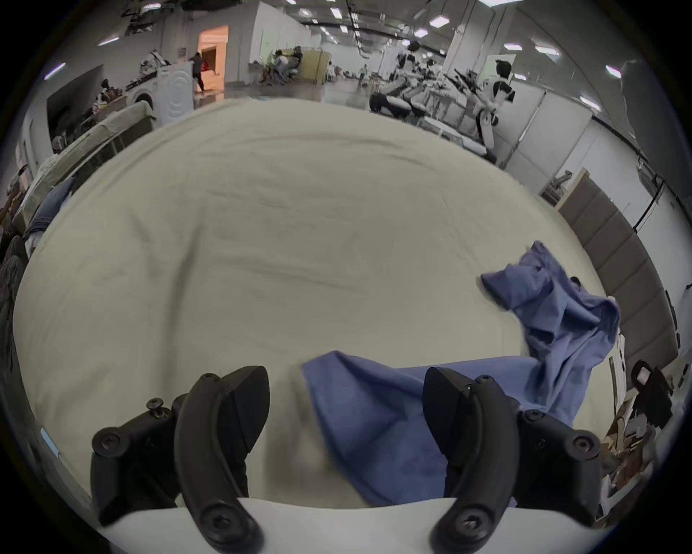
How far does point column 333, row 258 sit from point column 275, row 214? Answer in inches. approximately 3.0 inches
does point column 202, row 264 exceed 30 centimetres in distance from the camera no
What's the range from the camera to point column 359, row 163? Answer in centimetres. approximately 28.7 centimetres
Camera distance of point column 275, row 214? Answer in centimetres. approximately 18.6 centimetres
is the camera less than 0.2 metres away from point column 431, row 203 no
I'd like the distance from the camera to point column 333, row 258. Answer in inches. approximately 6.7 inches
